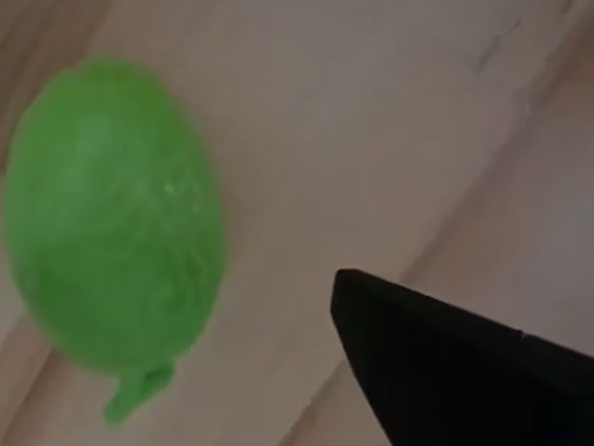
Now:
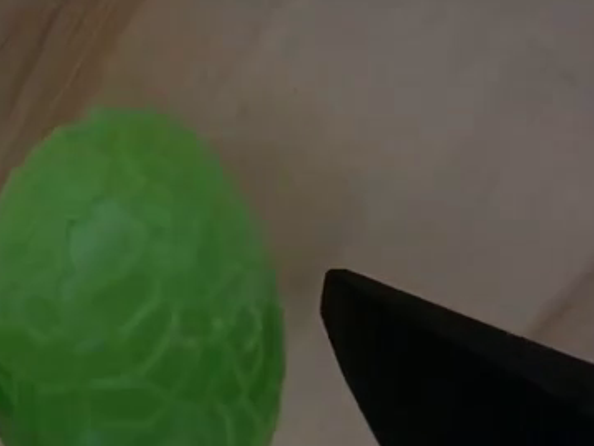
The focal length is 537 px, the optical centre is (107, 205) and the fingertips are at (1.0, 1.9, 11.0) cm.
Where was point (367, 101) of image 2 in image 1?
[287, 67]
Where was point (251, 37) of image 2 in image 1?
[200, 17]
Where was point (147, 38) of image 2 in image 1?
[123, 19]
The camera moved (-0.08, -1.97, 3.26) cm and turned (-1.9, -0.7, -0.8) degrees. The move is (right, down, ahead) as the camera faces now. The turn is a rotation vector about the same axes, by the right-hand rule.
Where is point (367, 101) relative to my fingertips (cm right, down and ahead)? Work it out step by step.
Same point in image 1: (287, 67)
Lens distortion: small
Corrected for the turn = (287, 67) rotated by (1.9, 0.7, 0.8) degrees = (298, 50)
Disparity in x = 298 - 367 = -69 px
Pixels from centre = 298 - 107 = 191 px
Depth = (focal length · move right - pixels from centre · move ahead) / disparity = (537 · (-0.08) - 191 · 3.26) / (-69) = (-42.96 - 622.66) / (-69) = -665.62 / (-69) = 9.6 cm
Right of the camera = (x - centre x) · depth / focal length = (367 - 107) · 9.6 / 537 = 4.6 cm
Down from the camera = (y - centre y) · depth / focal length = (101 - 205) · 9.6 / 537 = -1.9 cm
Offset = (right, down, depth) - fingertips = (4.6, -1.9, 9.6) - (1.0, 1.9, 11.0) = (3.6, -3.8, -1.4) cm
Between the fingers? no
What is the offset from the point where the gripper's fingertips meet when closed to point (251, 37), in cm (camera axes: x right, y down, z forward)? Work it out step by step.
Same point in image 1: (200, 17)
Lens distortion: small
Corrected for the turn = (200, 17) rotated by (1.9, 0.7, 0.8) degrees = (211, -2)
Disparity in x = 211 - 251 = -40 px
Pixels from centre = 211 - 107 = 104 px
Depth = (focal length · move right - pixels from centre · move ahead) / disparity = (537 · (-0.08) - 104 · 3.26) / (-40) = (-42.96 - 339.04) / (-40) = -382 / (-40) = 9.6 cm
Right of the camera = (x - centre x) · depth / focal length = (251 - 107) · 9.6 / 537 = 2.6 cm
Down from the camera = (y - centre y) · depth / focal length = (37 - 205) · 9.6 / 537 = -3.0 cm
Offset = (right, down, depth) - fingertips = (2.6, -3.0, 9.6) - (1.0, 1.9, 11.0) = (1.6, -4.9, -1.4) cm
Between the fingers? no
